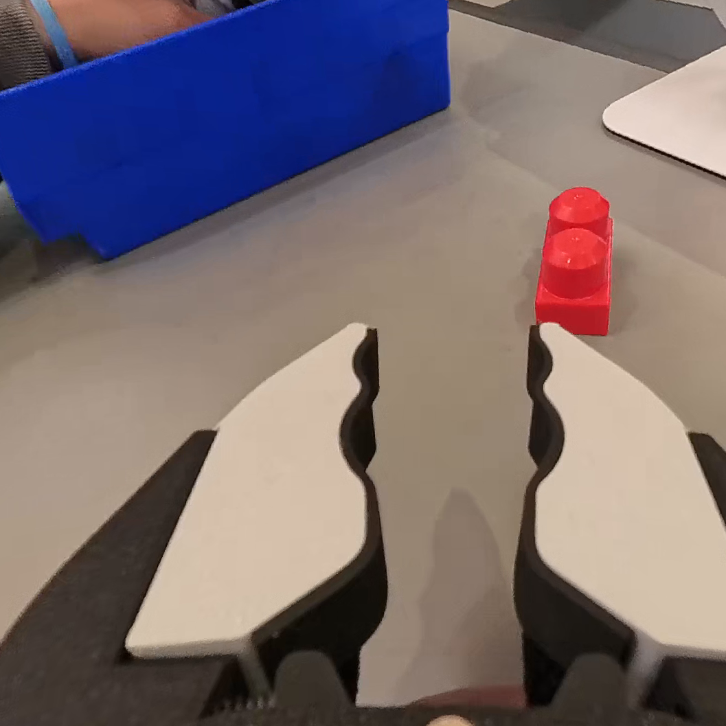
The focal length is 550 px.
what depth is the red two-stud block at (x=576, y=265) at
Report lengths in centimetres. Number only.
Answer: 21.3
Not the pixel distance, the real one: how far is point (x=244, y=640) from the red two-stud block at (x=576, y=265) (centimetres)? Number only.
Answer: 19.2
Depth to point (x=244, y=640), please. Report lengths in centimetres. Number only.
Answer: 6.5
How much distance separates the camera from point (x=406, y=148) (centimetres)? Number only.
Answer: 38.9
What's the 3D distance point (x=406, y=148) to point (x=422, y=518) (centimetres)? Number only.
Answer: 28.1
What's farther from the viewpoint: point (x=422, y=518) or point (x=54, y=634)?
Answer: point (x=422, y=518)
Of point (x=457, y=575) and point (x=312, y=369), which lies nearer to the camera?
Answer: point (x=312, y=369)
how about point (x=412, y=605), is it farther than 10 centimetres from the camera
Write 1 for yes and 0 for no.
Answer: 1
